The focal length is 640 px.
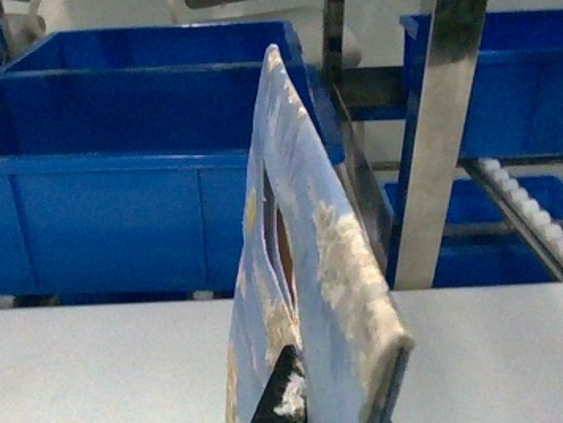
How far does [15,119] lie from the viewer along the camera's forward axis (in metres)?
0.946

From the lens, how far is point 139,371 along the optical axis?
562 millimetres

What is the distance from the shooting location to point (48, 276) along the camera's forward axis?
69.3cm

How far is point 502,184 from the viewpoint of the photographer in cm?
95.7

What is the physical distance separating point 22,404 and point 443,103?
42.9 cm

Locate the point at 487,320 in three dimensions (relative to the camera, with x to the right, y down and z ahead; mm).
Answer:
(194, 104, 609)

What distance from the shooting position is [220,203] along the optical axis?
2.098ft

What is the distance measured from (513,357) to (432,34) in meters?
0.298

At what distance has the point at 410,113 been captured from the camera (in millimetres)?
540

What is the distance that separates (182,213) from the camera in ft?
2.110

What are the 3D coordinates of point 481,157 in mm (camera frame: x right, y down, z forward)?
(316, -85, 1033)

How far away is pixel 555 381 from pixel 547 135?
56.2 centimetres

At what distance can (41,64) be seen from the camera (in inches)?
43.72

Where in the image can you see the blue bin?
(76, 179)

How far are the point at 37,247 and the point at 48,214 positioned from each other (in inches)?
1.69
